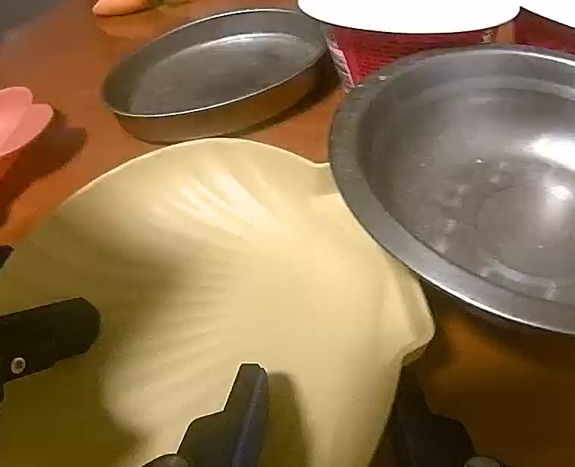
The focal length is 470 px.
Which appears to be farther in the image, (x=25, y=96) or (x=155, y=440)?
(x=25, y=96)

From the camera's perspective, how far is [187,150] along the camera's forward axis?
179 mm

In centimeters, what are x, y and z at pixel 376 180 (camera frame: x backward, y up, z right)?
(-14.3, 1.6, 2.7)

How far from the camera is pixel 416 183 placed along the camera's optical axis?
0.168 metres

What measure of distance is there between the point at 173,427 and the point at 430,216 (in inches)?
4.42

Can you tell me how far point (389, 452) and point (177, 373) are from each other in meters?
0.068

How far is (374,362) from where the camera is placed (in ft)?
0.381

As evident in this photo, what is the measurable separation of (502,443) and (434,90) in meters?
0.134

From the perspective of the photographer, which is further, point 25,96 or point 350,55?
point 25,96

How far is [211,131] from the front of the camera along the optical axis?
221 mm

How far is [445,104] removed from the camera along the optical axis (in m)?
0.179

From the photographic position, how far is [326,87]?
0.252 metres

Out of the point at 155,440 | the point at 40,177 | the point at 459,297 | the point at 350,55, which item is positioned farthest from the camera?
the point at 40,177

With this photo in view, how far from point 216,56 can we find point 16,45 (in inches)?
13.84

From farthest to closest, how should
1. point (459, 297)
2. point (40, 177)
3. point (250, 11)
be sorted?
1. point (250, 11)
2. point (40, 177)
3. point (459, 297)

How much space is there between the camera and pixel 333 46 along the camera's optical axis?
213mm

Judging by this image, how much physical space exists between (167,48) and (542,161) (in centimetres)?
25.2

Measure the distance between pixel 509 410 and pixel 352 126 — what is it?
3.97 inches

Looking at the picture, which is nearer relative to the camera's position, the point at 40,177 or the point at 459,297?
the point at 459,297

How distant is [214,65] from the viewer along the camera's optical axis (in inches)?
11.54

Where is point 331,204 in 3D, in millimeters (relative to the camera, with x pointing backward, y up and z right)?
(-156, 10, 14)

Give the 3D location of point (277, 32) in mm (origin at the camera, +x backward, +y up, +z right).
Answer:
(-300, 137, -9)

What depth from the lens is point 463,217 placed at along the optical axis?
166 millimetres
